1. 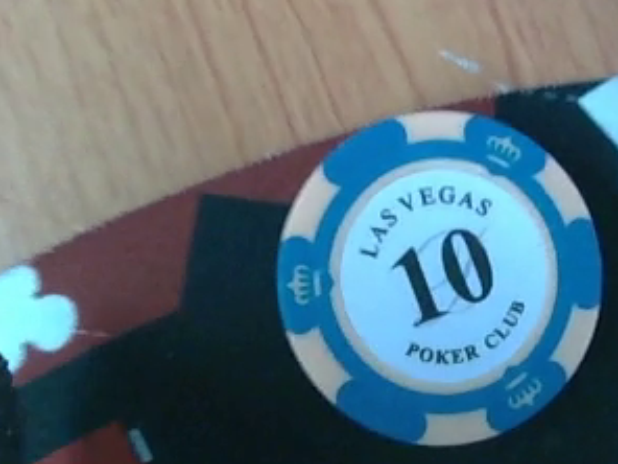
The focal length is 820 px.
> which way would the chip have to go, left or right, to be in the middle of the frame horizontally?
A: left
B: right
A
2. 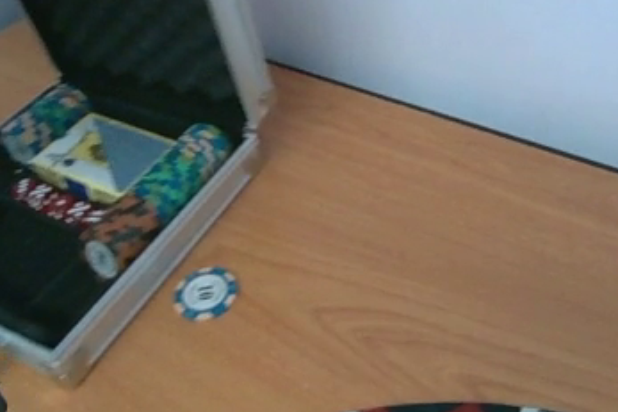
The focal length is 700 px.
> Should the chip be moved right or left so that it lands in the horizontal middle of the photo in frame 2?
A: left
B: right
B
